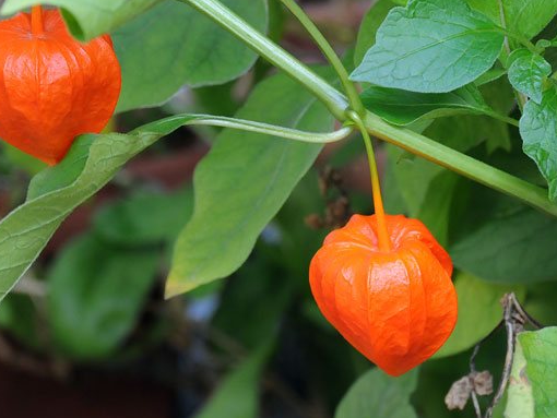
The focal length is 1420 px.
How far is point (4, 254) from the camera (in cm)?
46.6
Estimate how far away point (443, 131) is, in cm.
57.6
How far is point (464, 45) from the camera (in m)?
0.473
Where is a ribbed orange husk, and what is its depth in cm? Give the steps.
Position in the image: (386, 290)
Opposite edges: (340, 228), (433, 354)
Apparent span = √((433 − 340)² + (354 − 228)²) = 157 px
Physical span ≈ 5.0 cm
Depth = focal length × physical span ÷ apparent span = 1420 × 5.0 ÷ 157 = 45.2 cm
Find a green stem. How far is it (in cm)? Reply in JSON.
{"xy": [264, 48], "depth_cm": 48.7}
